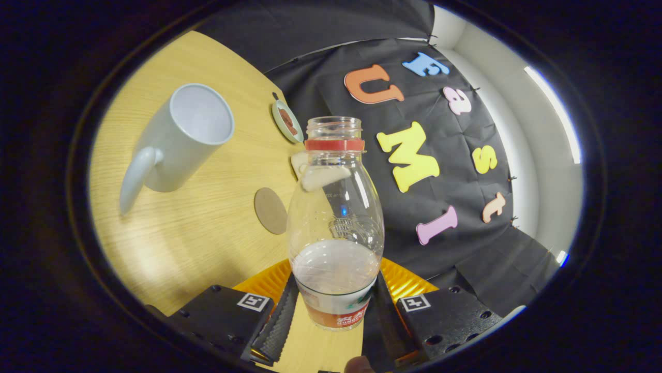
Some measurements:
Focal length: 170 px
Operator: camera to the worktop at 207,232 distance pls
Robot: 161 mm
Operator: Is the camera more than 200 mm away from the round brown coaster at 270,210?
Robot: yes
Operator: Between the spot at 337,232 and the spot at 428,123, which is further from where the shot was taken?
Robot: the spot at 428,123
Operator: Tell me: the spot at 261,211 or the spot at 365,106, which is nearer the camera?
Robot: the spot at 261,211
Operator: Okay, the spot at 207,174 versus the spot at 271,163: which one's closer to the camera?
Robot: the spot at 207,174
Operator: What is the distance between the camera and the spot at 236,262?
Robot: 181 mm
